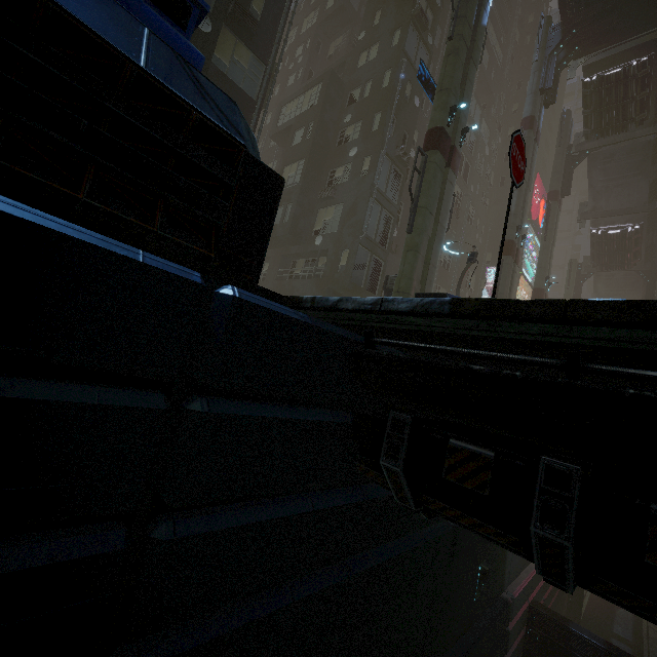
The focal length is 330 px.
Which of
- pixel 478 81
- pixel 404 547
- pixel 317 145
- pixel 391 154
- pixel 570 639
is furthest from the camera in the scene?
pixel 478 81

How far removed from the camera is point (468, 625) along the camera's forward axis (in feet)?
26.4

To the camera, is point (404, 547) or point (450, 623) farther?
point (450, 623)

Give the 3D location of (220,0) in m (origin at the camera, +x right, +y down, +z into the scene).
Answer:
(-4.01, -12.15, 12.17)

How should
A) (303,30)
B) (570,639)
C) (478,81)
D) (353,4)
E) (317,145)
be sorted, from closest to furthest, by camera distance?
(570,639), (317,145), (353,4), (303,30), (478,81)

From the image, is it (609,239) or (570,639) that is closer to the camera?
(570,639)

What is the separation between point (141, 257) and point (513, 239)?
77.5 ft

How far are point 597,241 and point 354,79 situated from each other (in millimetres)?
28470

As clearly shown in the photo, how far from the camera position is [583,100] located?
26062 millimetres

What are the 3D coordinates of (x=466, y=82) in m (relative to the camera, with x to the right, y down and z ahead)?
(6.24, -11.12, 14.85)

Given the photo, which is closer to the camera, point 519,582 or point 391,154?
point 519,582

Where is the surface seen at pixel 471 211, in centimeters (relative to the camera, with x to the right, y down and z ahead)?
(1432, -1165, 3284)

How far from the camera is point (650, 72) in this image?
2322 cm

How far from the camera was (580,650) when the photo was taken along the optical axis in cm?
1077

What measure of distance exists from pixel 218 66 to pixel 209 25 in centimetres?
208

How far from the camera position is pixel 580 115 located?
67812 millimetres

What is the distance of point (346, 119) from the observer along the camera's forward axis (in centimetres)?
2197

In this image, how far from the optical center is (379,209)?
1984cm

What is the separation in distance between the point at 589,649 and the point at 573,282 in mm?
36256

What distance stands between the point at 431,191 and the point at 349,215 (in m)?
6.92

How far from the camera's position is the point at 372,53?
22219mm

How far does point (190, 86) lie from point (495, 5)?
156 feet

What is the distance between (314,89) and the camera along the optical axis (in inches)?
904
